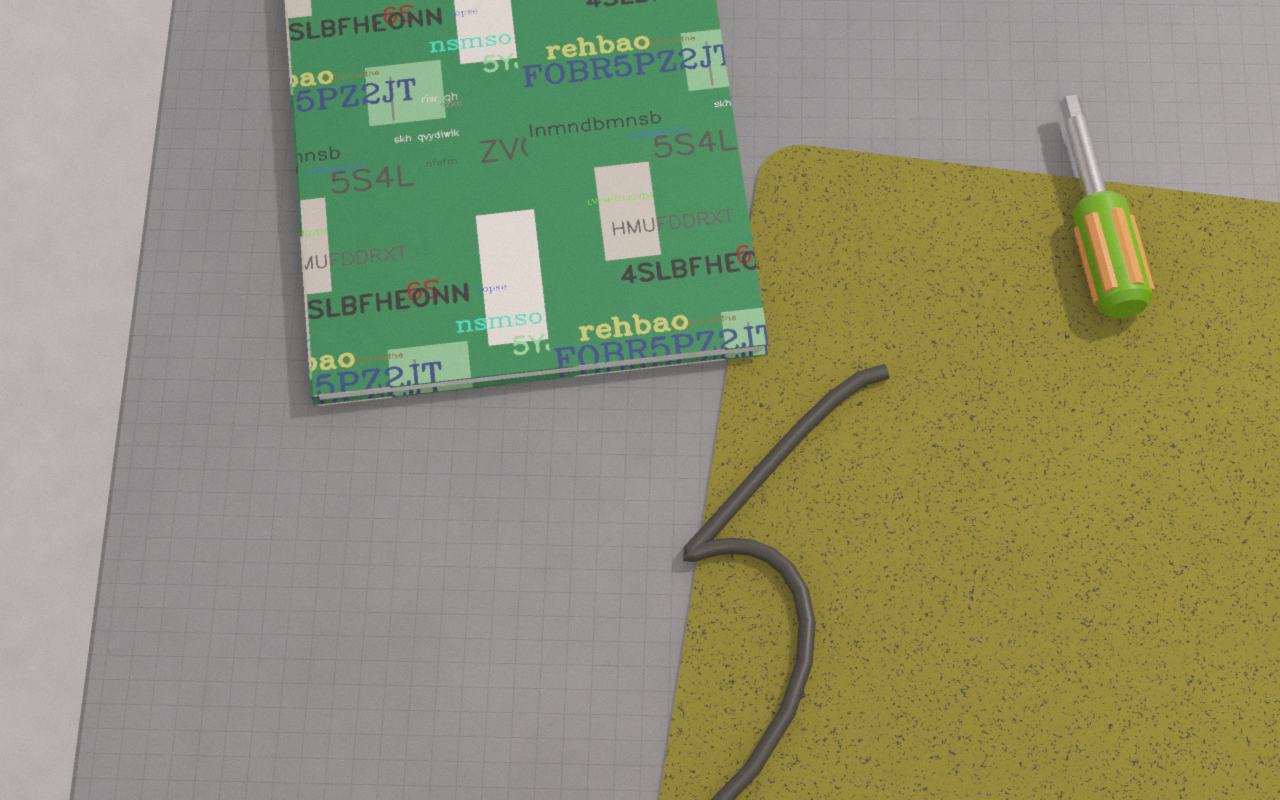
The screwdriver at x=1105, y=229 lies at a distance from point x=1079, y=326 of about 38 millimetres.
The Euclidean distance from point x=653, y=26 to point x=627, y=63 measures 20 millimetres.
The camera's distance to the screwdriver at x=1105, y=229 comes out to 984 millimetres.
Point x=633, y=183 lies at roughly 1011 millimetres from the camera.
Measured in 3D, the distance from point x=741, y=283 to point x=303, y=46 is 203 millimetres.
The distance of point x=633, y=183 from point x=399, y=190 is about 90 millimetres.
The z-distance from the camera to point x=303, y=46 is 1042 millimetres.
